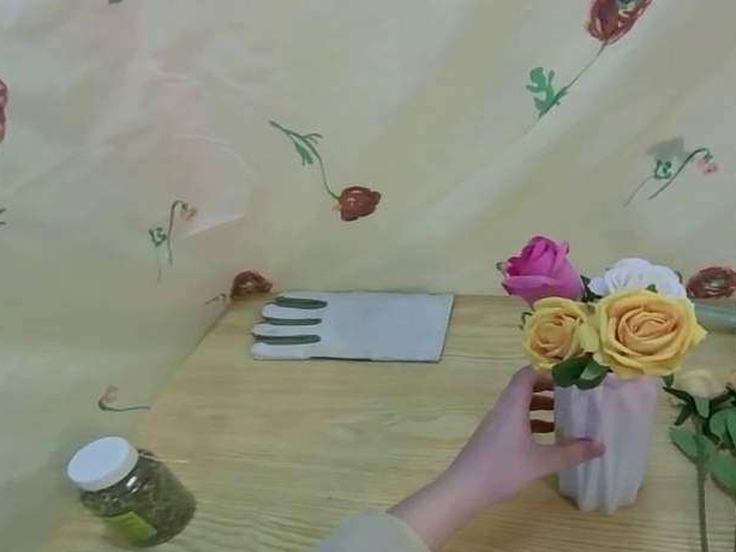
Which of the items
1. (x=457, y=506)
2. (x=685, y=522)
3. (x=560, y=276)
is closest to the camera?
(x=560, y=276)

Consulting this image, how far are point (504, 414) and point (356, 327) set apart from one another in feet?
1.164

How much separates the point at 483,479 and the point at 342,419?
263 millimetres

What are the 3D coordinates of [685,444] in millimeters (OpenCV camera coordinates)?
(301, 181, 492)

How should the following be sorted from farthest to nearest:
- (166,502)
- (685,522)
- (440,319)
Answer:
(440,319), (166,502), (685,522)

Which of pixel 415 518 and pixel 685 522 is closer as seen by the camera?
pixel 415 518

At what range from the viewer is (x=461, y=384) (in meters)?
0.640

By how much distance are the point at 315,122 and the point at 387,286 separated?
0.850 ft

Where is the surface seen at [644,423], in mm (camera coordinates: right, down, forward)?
(201, 121, 384)

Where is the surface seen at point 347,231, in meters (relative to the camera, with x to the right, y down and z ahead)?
(-0.022, -0.062, 0.739)

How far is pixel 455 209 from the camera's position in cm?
67.2

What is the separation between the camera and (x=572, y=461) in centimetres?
39.6

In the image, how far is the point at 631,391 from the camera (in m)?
0.368

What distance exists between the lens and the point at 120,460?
1.746ft

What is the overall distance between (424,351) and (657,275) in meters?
0.394

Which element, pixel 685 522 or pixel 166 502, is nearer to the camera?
pixel 685 522

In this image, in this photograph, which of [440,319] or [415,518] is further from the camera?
[440,319]

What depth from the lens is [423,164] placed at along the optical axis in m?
0.643

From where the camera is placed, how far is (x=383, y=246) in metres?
0.745

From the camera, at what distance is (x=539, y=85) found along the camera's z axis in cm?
54.1

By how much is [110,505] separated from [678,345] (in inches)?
19.10

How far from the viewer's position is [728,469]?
451 mm

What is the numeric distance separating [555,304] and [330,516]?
1.134 feet
